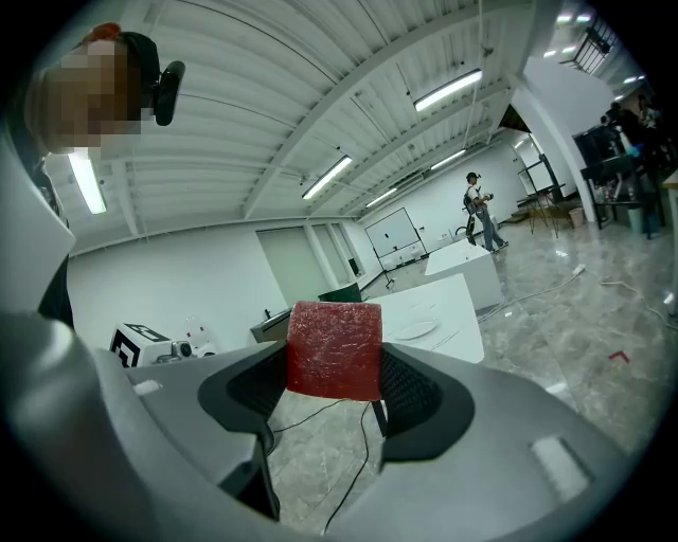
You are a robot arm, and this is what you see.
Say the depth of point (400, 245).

approximately 3.99 metres

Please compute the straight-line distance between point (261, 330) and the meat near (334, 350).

approximately 2.63 metres

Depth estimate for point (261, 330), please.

approximately 2.25 metres

